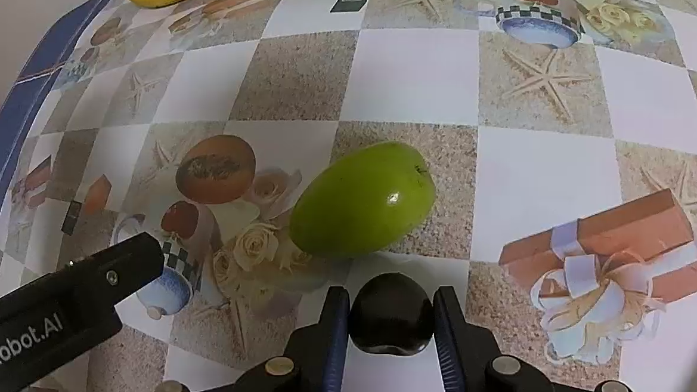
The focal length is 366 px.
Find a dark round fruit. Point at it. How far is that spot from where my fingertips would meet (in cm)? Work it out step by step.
Where the fingertips would meet: pixel (390, 304), depth ≈ 12.9 cm
Dark round fruit: pixel (391, 319), depth ≈ 11.3 cm
Ahead = object depth − fingertip depth = 11.3 − 12.9 = -1.6 cm
Right of the fingertips ≈ 0.0 cm
Down from the fingertips ≈ 0.0 cm
Straight-line distance = √(ahead² + right² + down²) = √((-1.6)² + 0.0² + 0.0²) = 1.6 cm
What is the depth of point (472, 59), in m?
0.17
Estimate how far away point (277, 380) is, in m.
0.07
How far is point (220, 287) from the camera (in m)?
0.15
